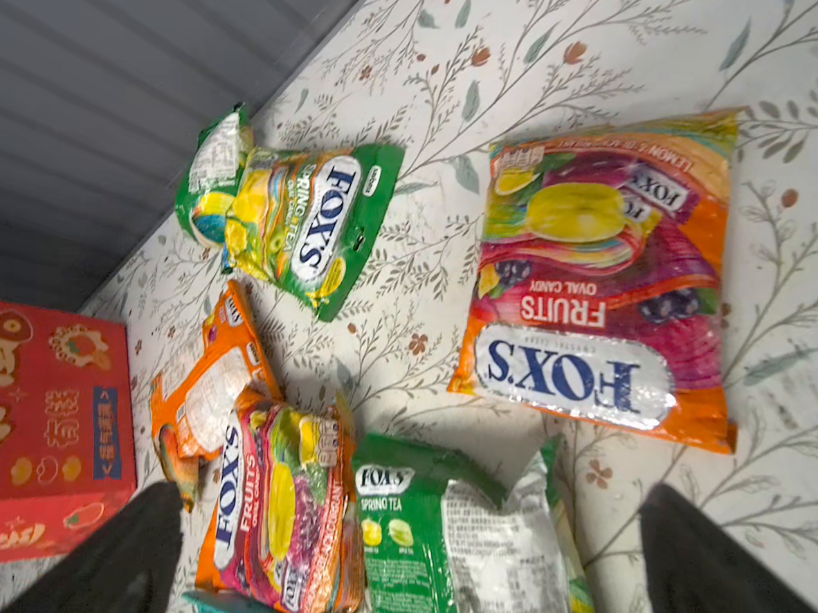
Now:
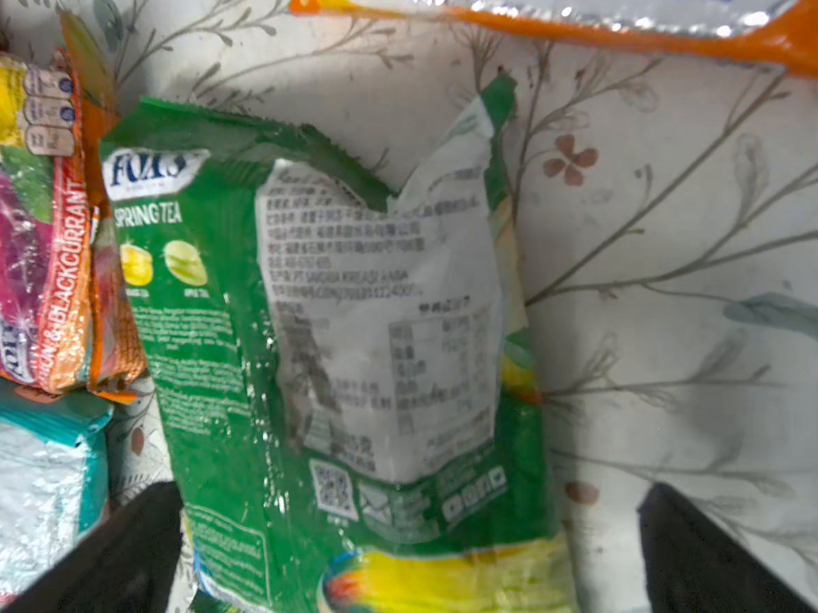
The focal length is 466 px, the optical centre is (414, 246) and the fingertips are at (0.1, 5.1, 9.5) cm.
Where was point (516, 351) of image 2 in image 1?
[577, 591]
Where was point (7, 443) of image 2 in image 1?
out of view
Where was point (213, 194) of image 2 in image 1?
[418, 496]
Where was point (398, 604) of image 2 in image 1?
out of view
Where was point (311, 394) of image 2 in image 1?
[470, 612]
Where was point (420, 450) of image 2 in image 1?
out of view
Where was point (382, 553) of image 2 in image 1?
out of view
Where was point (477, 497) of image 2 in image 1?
out of view
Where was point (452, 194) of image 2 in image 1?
[530, 502]
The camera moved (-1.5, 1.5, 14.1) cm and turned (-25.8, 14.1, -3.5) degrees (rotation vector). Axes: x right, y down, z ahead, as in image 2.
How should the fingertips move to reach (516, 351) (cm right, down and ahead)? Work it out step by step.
In image 1: (577, 591)
Lens distortion: small
With the camera's turn undone = (577, 591) rotated by (25.8, -14.1, 3.5) degrees = (426, 330)
Shift in x = 426 − 516 = -90 px
Pixels from centre = 426 − 414 = 12 px
Depth = (focal length × move right − pixels from centre × move ahead) / shift = (466 × (-1.5) − 12 × 14.1) / (-90) = (-699 − 169.2) / (-90) = -868.2 / (-90) = 9.6 cm
Right of the camera ≈ 2.1 cm
Down from the camera ≈ 2.0 cm
Offset = (right, down, depth) − fingertips = (2.1, 2.0, 9.6) − (0.1, 5.1, 9.5) = (2.0, -3.1, 0.1) cm
Is that point where the fingertips would close? no
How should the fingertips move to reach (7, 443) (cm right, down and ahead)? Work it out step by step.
In image 1: out of view, so can't triangulate
Estimated depth ≈ 16.9 cm
Right of the camera ≈ -14.8 cm
Down from the camera ≈ 6.7 cm
Offset = (right, down, depth) − fingertips = (-14.8, 6.7, 16.9) − (0.1, 5.1, 9.5) = (-14.9, 1.6, 7.4) cm
Is that point where the fingertips would close? no
